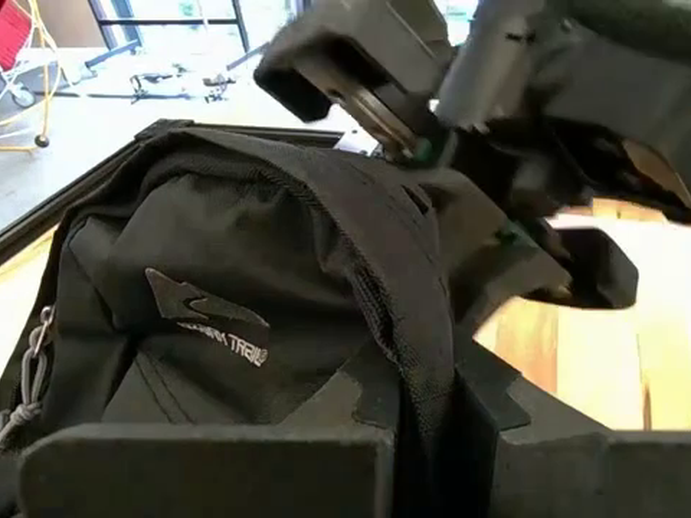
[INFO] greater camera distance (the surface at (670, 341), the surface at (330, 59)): surface at (670, 341)
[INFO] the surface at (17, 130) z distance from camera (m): 2.813
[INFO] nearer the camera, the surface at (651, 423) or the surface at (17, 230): surface at (651, 423)
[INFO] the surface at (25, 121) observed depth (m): 2.904
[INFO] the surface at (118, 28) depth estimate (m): 3.412
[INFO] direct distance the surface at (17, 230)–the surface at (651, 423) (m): 0.604
